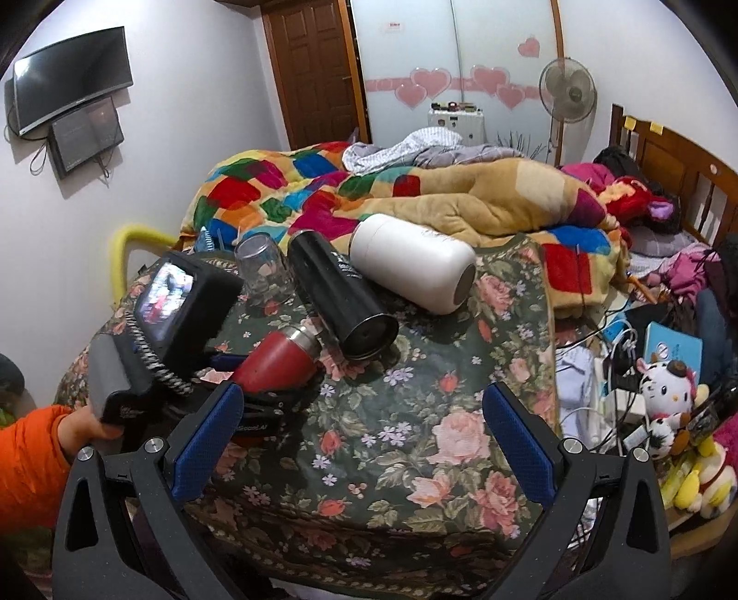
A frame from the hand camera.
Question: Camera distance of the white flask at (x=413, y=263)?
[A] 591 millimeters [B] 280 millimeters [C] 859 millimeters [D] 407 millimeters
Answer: B

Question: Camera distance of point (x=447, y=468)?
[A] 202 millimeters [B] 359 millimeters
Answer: A

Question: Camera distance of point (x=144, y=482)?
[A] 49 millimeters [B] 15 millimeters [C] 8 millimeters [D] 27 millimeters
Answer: A

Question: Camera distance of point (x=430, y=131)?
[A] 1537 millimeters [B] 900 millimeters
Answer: B

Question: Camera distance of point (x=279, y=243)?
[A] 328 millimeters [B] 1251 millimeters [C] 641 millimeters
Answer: C

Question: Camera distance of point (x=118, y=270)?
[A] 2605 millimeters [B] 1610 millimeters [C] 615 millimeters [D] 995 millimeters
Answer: D

